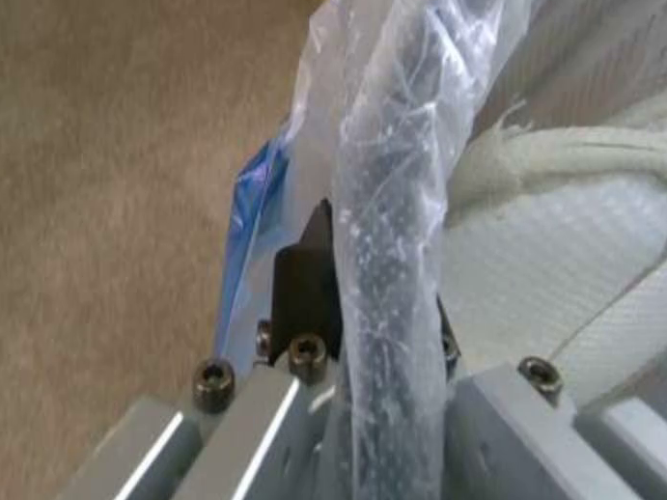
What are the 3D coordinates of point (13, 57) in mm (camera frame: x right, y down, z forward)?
(-434, -197, 602)

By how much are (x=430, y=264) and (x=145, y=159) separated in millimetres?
542

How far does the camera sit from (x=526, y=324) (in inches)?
7.62

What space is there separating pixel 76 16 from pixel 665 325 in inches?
29.18

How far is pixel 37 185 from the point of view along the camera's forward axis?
525mm

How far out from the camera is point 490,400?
0.089 metres

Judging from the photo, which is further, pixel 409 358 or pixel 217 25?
pixel 217 25

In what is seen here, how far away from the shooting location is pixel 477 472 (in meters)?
0.093

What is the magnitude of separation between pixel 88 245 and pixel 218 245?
0.474 ft

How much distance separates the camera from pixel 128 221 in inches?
20.86

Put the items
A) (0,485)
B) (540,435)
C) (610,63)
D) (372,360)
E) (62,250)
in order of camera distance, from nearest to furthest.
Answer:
(540,435) < (372,360) < (610,63) < (0,485) < (62,250)

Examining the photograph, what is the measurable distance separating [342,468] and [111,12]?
2.380 ft

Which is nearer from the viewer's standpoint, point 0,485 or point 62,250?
point 0,485

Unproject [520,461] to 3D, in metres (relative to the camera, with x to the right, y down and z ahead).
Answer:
(0.031, 0.027, 0.082)

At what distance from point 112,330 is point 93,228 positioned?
4.07 inches

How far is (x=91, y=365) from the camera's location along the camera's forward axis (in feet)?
1.480

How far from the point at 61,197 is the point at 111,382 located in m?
0.192

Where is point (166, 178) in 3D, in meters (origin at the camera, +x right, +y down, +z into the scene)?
(-0.206, -0.067, 0.567)

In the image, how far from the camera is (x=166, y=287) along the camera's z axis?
0.504 metres

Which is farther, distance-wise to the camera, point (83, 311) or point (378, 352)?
point (83, 311)

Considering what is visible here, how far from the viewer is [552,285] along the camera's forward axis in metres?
0.197

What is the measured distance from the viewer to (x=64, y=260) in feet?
1.620

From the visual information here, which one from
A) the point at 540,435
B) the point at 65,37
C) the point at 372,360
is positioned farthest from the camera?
the point at 65,37
